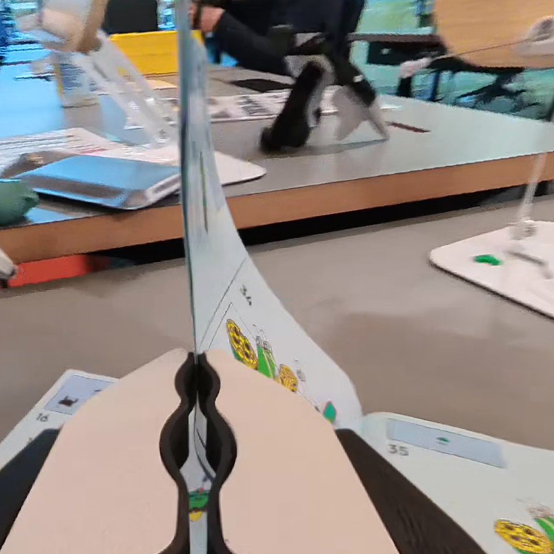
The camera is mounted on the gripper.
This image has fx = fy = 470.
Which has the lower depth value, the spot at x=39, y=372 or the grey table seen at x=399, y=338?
the spot at x=39, y=372
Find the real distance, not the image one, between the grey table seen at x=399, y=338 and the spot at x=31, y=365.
roughly 10.0 inches
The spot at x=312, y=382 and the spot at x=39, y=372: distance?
roughly 8.2 inches
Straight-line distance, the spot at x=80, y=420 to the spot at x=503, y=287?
roughly 15.1 inches
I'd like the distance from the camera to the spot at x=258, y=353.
roughly 5.8 inches
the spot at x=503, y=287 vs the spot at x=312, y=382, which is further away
the spot at x=503, y=287
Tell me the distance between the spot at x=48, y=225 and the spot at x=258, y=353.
roughly 12.5 inches
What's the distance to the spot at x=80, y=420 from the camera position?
roughly 3.5 inches
